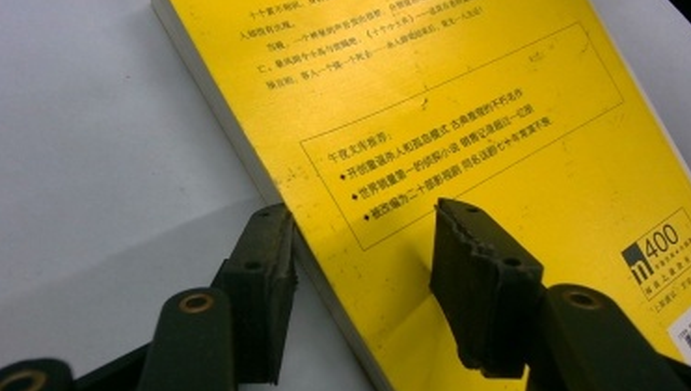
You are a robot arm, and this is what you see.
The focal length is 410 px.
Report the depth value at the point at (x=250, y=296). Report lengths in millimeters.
66
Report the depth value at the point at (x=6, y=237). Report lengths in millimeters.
86
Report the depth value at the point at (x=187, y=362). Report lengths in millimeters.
52
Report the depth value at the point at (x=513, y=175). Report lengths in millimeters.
125
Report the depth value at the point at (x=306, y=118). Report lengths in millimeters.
100
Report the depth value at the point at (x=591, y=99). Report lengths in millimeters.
158
